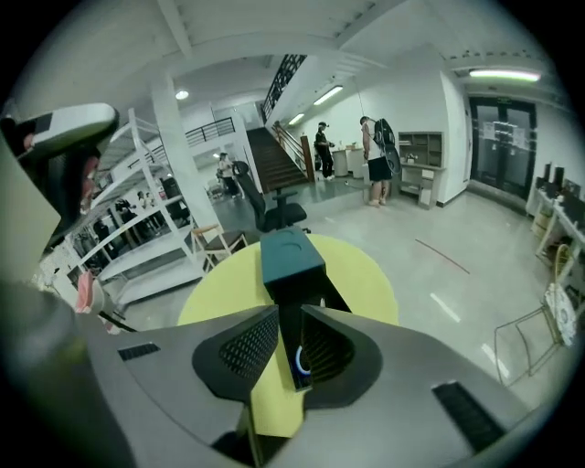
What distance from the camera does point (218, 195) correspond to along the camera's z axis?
4545 mm

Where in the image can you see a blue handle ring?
[298,361]

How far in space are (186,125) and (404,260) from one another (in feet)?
23.88

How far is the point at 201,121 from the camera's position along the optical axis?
12.358 feet

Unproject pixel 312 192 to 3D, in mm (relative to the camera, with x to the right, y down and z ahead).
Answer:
(397, -860, 2612)

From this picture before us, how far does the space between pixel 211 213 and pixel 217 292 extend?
4.885 feet

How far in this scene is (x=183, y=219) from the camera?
238.3 centimetres

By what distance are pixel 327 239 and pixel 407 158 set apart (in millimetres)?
2810

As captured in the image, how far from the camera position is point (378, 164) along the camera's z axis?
184.8 cm

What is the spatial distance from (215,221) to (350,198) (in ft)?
6.86

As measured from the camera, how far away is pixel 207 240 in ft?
5.17

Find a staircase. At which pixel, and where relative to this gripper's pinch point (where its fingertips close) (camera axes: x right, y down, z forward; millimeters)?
[275, 164], offset (-469, -2143, 3651)

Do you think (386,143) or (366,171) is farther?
(366,171)

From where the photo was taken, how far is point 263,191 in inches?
128.07

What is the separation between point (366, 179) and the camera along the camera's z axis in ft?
7.79

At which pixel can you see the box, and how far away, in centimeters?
[290,257], 35.3 centimeters

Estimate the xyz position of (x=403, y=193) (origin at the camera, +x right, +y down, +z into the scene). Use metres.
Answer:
(2.300, -0.887, 2.322)

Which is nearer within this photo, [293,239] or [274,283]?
[274,283]

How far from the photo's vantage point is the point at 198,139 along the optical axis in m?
4.10

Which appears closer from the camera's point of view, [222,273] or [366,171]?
[222,273]
